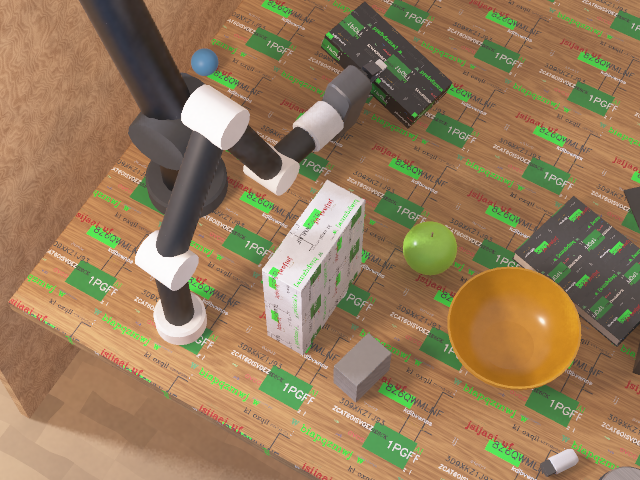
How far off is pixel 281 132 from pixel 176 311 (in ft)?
1.230

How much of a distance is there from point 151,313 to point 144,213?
16.4cm

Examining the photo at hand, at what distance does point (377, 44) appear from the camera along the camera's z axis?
1832mm

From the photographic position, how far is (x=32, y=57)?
1.728 m

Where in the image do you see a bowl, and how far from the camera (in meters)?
(514, 328), 1.731 meters

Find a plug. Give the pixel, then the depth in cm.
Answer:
(559, 462), 162.6 cm

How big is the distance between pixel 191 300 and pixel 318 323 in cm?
17.8

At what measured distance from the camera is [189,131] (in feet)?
5.419

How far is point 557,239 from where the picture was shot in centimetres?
177.8

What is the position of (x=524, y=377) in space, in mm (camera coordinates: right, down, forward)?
(280, 188, 1688)

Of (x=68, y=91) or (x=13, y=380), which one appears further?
(x=13, y=380)

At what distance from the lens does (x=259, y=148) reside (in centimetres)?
159.2

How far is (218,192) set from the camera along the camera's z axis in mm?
1801

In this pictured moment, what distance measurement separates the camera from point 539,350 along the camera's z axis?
1713 millimetres

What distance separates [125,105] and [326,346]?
608 millimetres

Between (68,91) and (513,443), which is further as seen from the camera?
(68,91)

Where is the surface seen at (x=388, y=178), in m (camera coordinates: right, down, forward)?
(0.103, -0.092, 1.852)

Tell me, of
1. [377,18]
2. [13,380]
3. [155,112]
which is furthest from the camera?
[13,380]

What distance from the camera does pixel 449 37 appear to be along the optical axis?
77.85 inches
